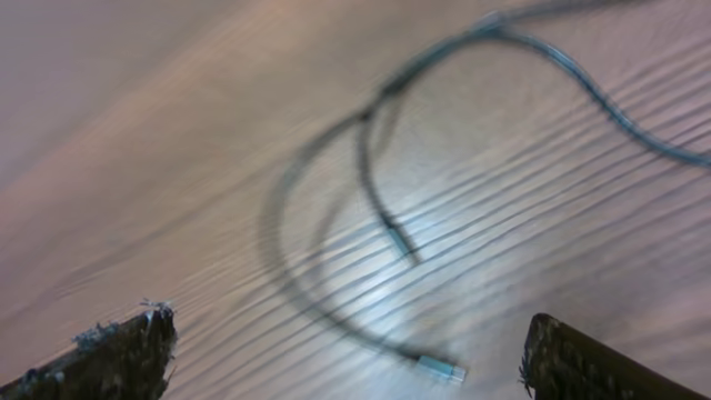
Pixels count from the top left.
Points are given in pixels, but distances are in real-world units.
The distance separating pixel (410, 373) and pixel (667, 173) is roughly 19.1 centimetres.
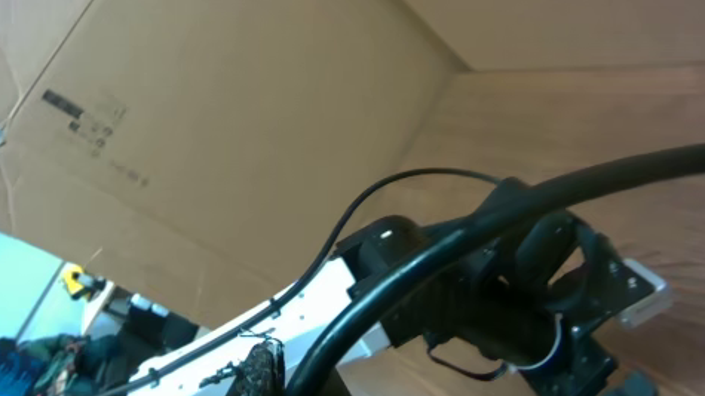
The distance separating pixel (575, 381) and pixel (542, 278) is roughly 9.7 centimetres.
